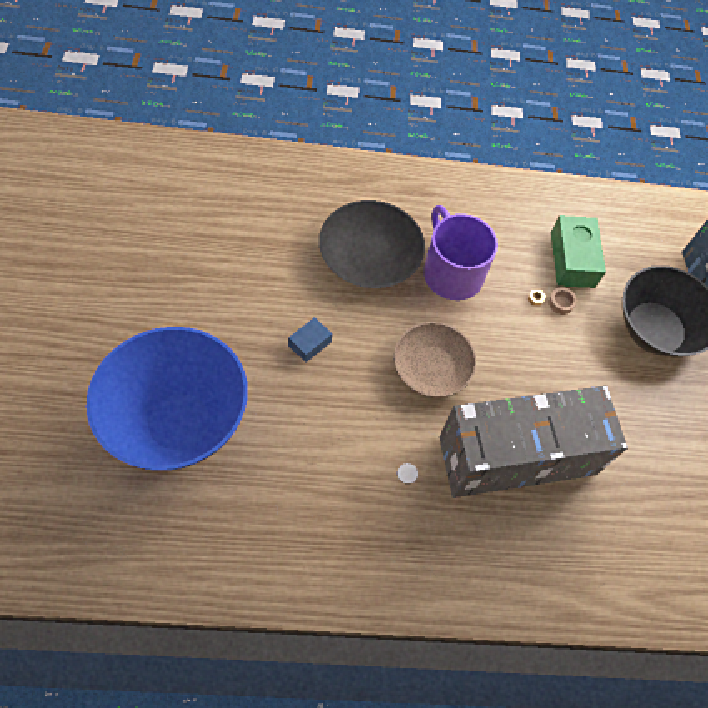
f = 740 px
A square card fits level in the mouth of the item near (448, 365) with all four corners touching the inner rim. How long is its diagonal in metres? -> 0.095 m
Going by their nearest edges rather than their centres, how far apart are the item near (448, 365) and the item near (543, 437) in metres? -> 0.039 m
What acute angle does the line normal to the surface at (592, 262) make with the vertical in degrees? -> 2°
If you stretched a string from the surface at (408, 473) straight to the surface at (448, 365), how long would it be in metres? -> 0.146 m
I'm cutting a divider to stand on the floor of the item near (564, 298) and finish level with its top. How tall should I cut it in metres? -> 0.012 m
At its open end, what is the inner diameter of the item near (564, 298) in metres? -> 0.025 m
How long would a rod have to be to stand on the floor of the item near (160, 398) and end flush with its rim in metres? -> 0.077 m
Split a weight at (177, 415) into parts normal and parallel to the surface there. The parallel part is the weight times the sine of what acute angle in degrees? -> 0°
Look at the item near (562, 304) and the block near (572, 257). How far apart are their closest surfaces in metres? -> 0.011 m
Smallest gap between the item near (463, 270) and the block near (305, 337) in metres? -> 0.151 m
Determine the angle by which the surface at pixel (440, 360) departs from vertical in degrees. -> 89°
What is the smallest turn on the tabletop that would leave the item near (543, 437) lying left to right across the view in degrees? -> 9°
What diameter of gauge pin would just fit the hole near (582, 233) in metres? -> 0.027 m
